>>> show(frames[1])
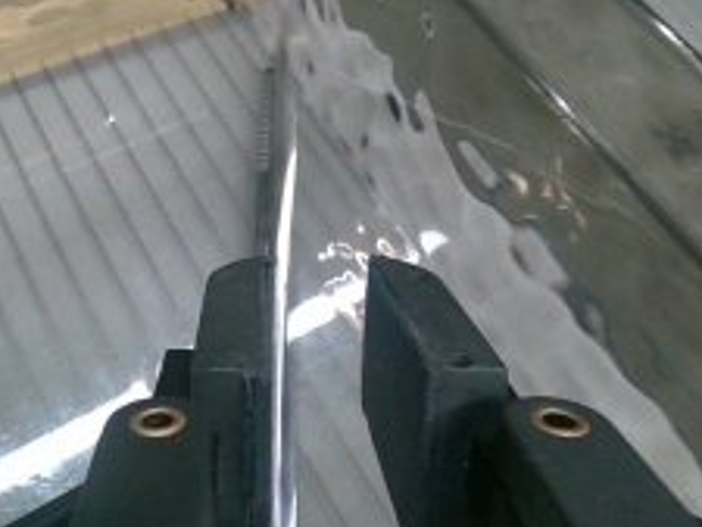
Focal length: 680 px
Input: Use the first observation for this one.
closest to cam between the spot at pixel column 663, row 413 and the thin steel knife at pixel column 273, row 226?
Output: It's the spot at pixel column 663, row 413.
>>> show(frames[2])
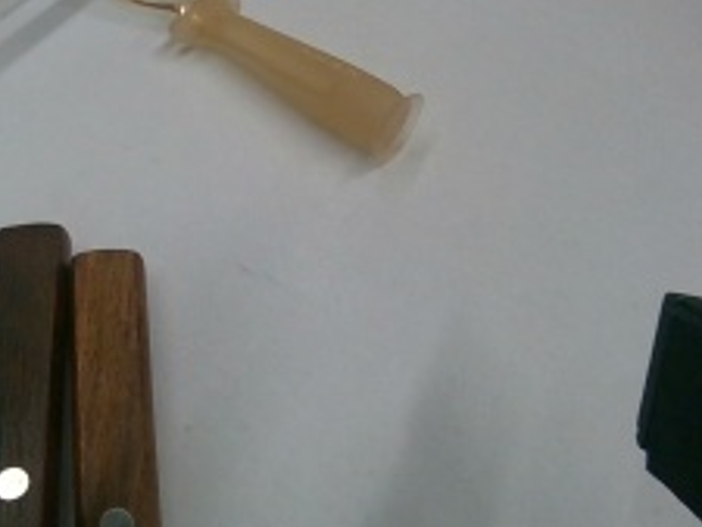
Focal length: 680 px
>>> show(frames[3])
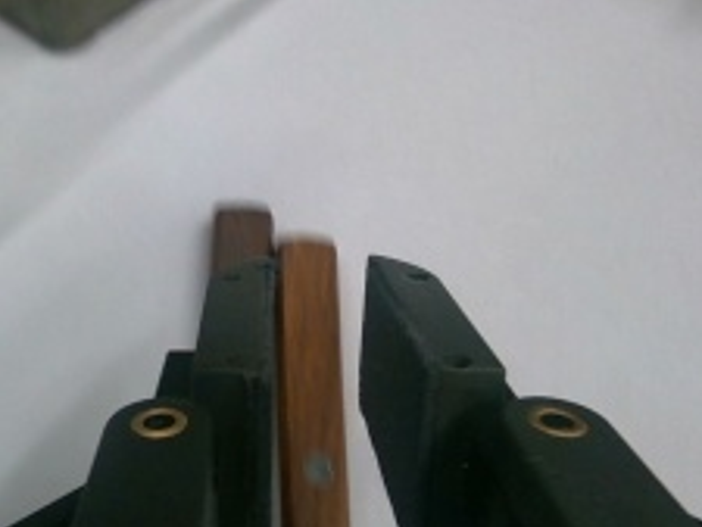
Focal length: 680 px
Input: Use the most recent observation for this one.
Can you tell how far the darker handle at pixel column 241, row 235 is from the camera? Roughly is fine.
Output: Roughly 17 centimeters from the viewpoint.
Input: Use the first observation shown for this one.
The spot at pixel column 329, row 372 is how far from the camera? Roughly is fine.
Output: I'd estimate 18 centimeters.
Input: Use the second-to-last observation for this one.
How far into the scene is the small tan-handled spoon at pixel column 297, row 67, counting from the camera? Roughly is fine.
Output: Maybe 19 centimeters.
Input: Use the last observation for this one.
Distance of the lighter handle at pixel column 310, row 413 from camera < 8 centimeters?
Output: No
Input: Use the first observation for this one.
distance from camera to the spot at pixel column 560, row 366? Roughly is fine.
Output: Looks like 17 centimeters.
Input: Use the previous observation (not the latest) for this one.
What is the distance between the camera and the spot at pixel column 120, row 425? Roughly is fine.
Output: It's roughly 12 centimeters from the lens.
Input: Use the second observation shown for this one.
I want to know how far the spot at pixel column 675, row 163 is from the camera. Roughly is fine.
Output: Roughly 22 centimeters.
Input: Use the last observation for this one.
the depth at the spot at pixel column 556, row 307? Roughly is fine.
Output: It's roughly 19 centimeters from the lens.
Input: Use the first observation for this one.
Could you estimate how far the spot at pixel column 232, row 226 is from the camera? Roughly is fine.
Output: Around 19 centimeters.
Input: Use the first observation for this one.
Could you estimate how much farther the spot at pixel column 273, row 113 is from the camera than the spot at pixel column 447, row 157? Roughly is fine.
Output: 4 centimeters more distance.
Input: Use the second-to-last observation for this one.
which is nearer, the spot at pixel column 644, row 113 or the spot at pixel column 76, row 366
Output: The spot at pixel column 76, row 366 is in front.
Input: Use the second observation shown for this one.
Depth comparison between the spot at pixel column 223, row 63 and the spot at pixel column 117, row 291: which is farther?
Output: My answer is the spot at pixel column 223, row 63.
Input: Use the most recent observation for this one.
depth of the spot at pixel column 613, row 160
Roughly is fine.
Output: Estimated at 23 centimeters.
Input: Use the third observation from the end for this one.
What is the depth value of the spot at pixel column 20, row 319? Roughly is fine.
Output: 17 centimeters.
